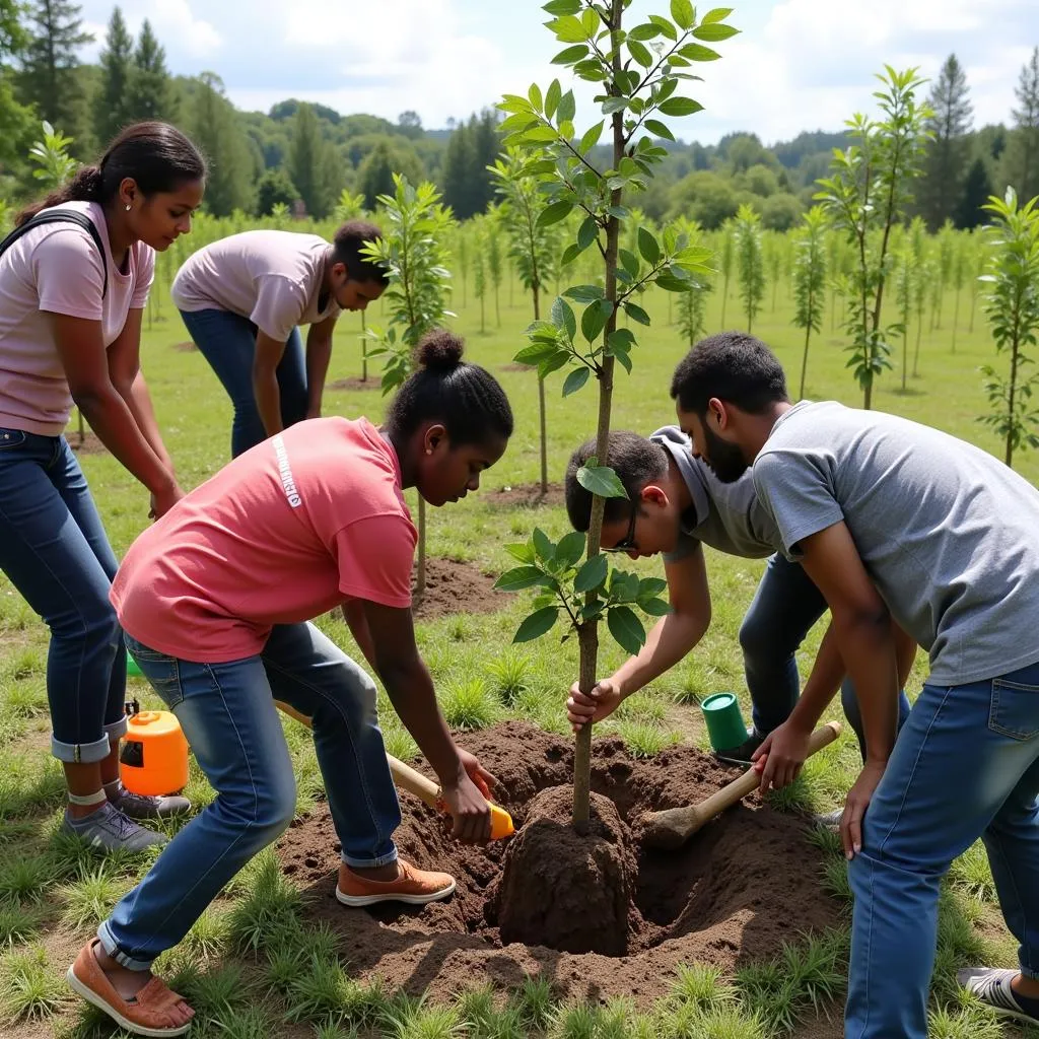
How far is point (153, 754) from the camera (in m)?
3.78
